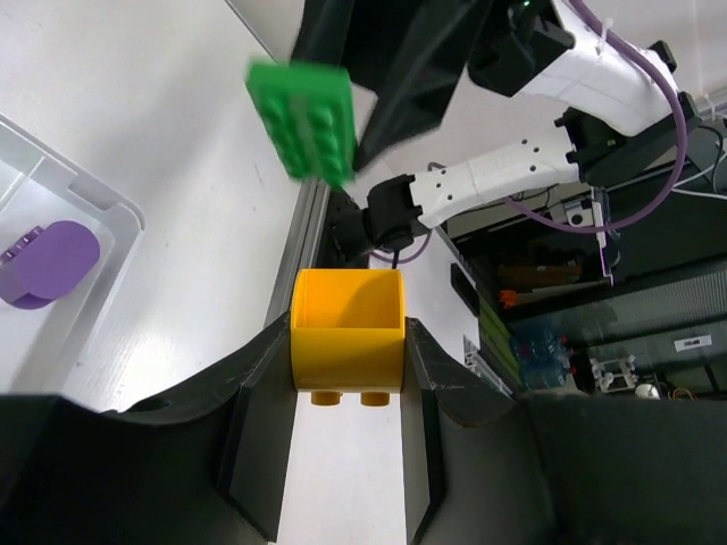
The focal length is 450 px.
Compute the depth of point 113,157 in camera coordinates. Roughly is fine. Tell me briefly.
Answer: Depth: 40 cm.
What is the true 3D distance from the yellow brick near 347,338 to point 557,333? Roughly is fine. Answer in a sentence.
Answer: It's about 444 cm.
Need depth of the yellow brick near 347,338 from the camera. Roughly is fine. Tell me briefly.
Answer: 12 cm or so.
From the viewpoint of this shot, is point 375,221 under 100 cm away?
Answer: Yes.
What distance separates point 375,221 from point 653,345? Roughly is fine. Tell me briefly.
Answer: ~418 cm
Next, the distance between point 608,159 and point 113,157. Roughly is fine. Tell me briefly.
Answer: Close to 49 cm.
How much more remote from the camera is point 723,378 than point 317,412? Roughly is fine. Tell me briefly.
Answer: by 366 cm
